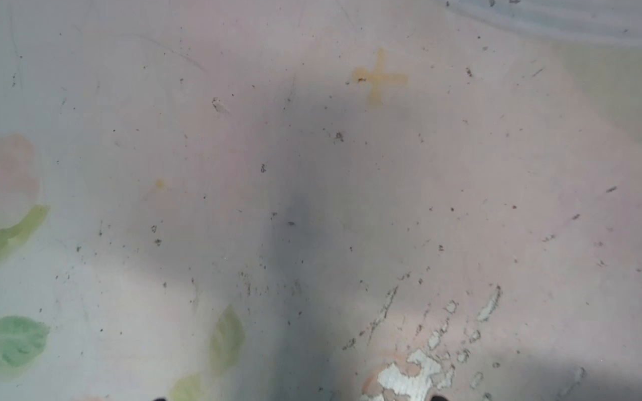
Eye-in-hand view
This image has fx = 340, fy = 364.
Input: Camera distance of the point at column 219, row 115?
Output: About 0.163 metres
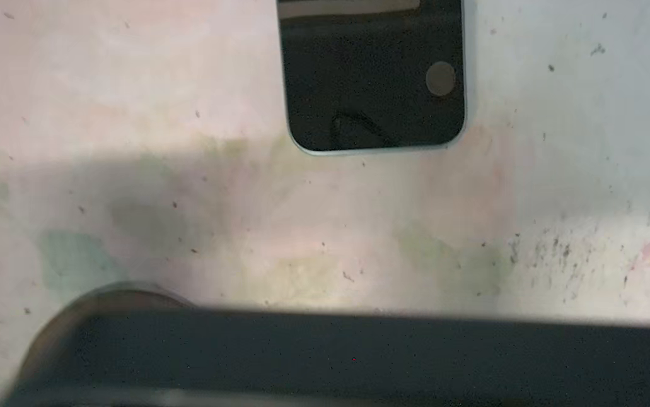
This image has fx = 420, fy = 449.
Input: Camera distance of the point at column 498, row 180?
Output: About 0.167 metres
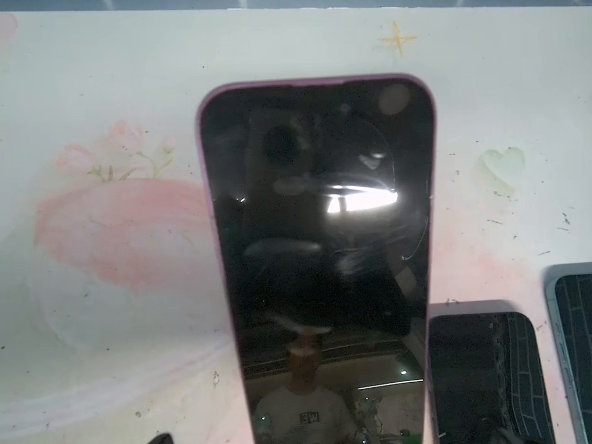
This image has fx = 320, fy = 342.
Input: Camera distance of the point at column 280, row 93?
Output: About 0.095 metres
